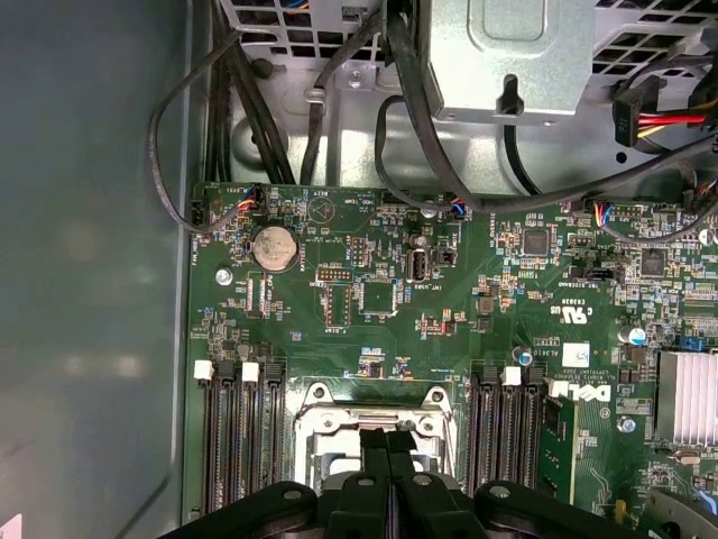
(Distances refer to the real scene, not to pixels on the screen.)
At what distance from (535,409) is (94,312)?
185 mm

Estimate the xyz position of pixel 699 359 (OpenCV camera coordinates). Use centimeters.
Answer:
(15.6, 3.9, 20.1)

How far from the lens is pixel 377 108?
0.729 ft

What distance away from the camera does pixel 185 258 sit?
20.5 cm

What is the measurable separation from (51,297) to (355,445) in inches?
5.41

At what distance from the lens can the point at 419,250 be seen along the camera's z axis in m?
0.196

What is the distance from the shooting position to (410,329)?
0.210 metres

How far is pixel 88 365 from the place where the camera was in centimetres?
13.3

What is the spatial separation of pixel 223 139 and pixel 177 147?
0.031 metres

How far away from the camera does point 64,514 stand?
12.4 cm

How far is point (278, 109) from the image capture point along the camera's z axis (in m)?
0.225

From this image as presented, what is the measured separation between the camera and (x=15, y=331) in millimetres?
103

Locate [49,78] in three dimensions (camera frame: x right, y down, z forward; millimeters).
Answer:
(-79, -50, 111)

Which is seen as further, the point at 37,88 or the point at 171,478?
the point at 171,478

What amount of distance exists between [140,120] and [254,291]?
3.35 inches

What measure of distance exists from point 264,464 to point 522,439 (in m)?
0.122

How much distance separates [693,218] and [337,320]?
179mm

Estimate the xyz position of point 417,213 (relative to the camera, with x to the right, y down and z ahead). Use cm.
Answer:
(2.8, -2.9, 21.0)

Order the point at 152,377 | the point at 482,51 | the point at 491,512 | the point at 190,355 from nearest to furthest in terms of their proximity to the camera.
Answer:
1. the point at 491,512
2. the point at 482,51
3. the point at 152,377
4. the point at 190,355

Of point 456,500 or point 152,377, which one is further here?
point 152,377

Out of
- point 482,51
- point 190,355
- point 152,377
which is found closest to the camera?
point 482,51

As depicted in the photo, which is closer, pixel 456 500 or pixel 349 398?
pixel 456 500

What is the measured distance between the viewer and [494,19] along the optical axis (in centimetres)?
12.7
